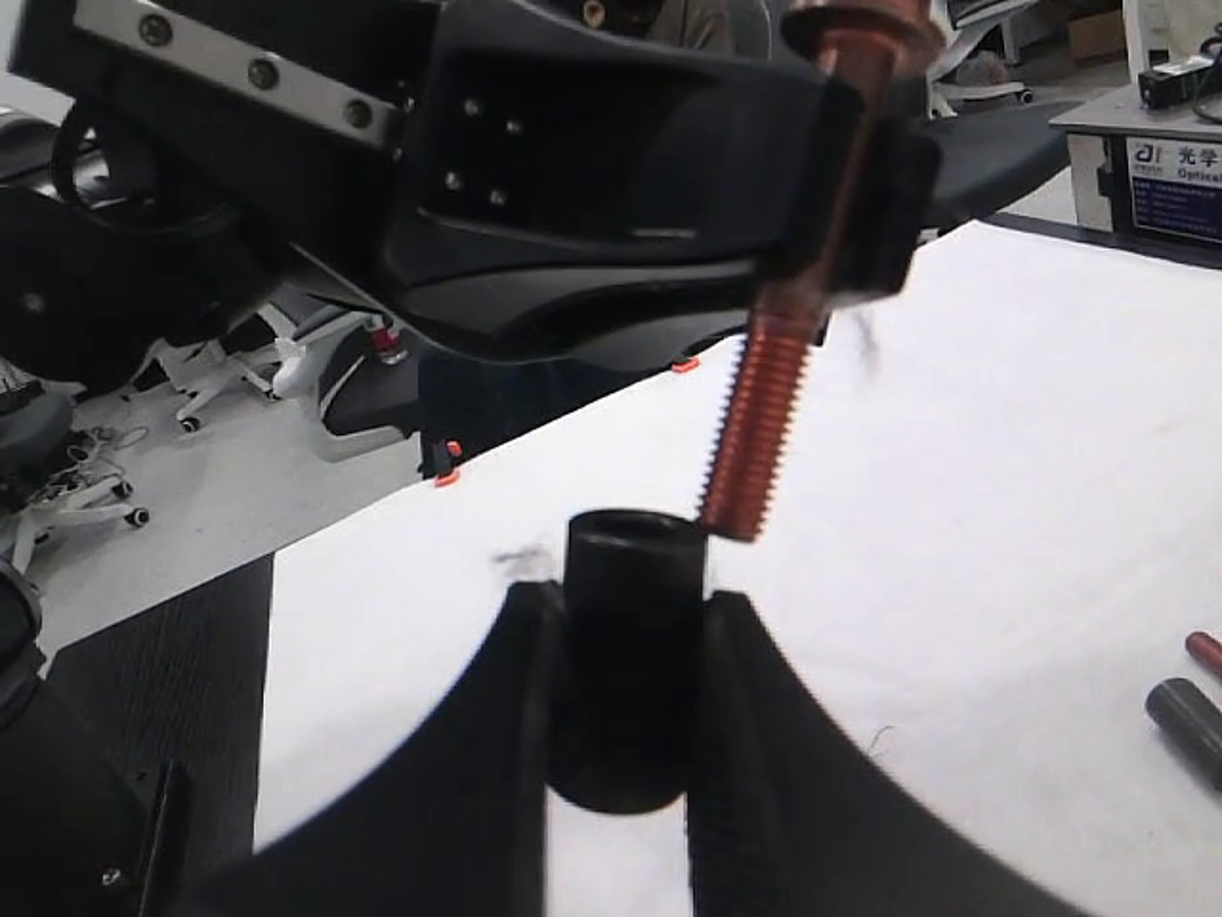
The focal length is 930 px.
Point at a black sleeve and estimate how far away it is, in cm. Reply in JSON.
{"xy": [629, 575], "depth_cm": 10.6}
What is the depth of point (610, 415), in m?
0.688
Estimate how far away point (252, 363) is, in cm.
355.0
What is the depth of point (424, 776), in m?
0.077
